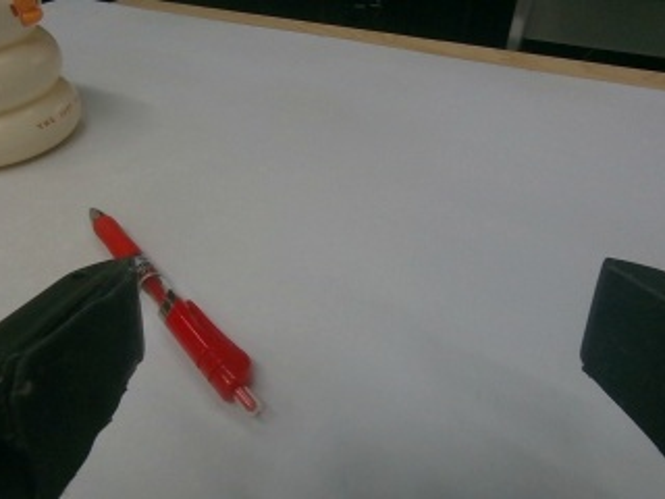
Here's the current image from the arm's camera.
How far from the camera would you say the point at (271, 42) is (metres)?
0.432 metres

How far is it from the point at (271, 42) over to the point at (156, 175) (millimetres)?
233 millimetres

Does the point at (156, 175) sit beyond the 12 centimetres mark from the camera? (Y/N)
Y

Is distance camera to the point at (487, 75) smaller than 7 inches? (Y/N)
N

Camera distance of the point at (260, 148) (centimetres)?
28.5 centimetres

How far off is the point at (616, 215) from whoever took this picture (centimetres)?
23.0 centimetres

